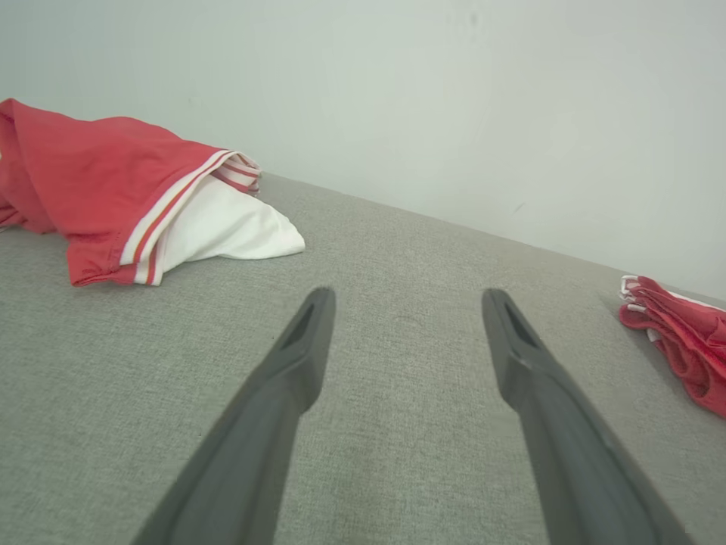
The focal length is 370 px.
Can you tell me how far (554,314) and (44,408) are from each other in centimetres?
36.2

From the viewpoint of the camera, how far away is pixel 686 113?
0.536 metres

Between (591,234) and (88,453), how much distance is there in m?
0.743

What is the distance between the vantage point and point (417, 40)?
535 millimetres

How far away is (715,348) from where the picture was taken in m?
0.265

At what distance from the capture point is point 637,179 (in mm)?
592

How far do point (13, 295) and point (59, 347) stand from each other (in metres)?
0.059

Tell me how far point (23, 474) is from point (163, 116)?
0.605 meters

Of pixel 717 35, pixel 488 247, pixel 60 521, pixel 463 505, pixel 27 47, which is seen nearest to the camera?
pixel 60 521

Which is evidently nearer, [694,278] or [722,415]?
[722,415]

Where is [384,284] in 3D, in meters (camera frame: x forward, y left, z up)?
(0.303, -0.017, -0.010)

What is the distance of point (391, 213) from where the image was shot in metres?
0.446

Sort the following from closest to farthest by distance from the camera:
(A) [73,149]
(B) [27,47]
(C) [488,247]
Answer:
(A) [73,149] < (C) [488,247] < (B) [27,47]

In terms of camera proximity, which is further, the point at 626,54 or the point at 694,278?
the point at 694,278

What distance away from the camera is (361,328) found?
25.6cm

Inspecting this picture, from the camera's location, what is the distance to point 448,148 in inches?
23.70

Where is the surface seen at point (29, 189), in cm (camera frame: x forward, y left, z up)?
(23.7, 20.9, 5.2)

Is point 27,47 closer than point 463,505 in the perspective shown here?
No

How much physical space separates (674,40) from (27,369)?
804mm

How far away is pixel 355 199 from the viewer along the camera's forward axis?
46.3 cm

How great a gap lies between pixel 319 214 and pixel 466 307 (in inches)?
7.24

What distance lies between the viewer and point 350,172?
0.636m

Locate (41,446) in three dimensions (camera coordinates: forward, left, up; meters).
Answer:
(0.167, 0.147, -0.079)
